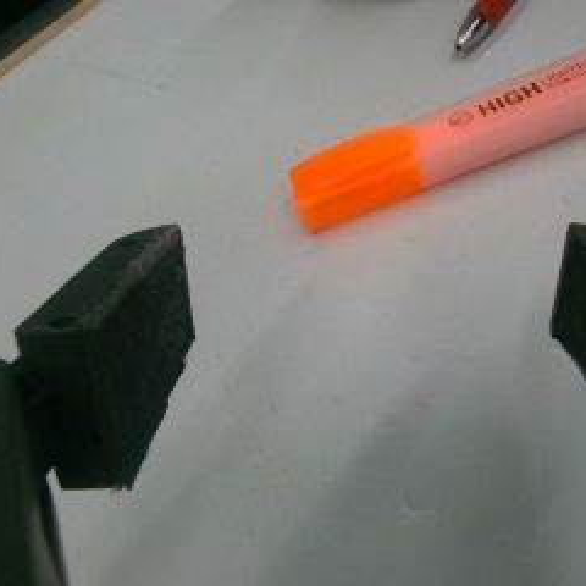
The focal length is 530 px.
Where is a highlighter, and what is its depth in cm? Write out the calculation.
Pixel: (384, 164)
Opposite edges: (474, 96), (498, 158)
Size in the image = sqrt((498 - 474)^2 + (158 - 96)^2) = 66 px
Actual size ≈ 2.2 cm
Distance = focal length * actual size / size in the image = 530 * 2.2 / 66 = 17.7 cm
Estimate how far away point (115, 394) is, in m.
0.077
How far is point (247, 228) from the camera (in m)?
0.184
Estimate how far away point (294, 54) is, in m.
0.246
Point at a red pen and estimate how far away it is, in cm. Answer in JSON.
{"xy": [467, 42], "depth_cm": 20.1}
